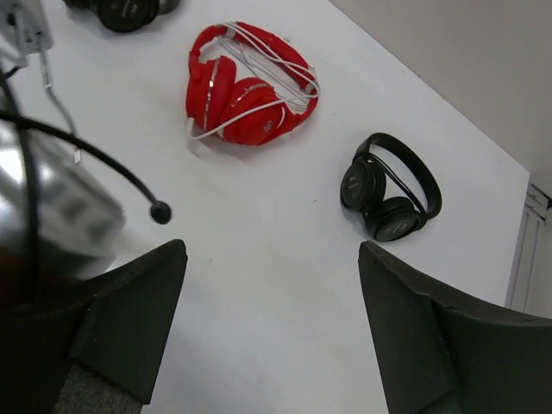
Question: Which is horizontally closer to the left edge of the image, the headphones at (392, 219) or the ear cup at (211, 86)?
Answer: the ear cup

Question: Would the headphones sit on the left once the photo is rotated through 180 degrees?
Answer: yes

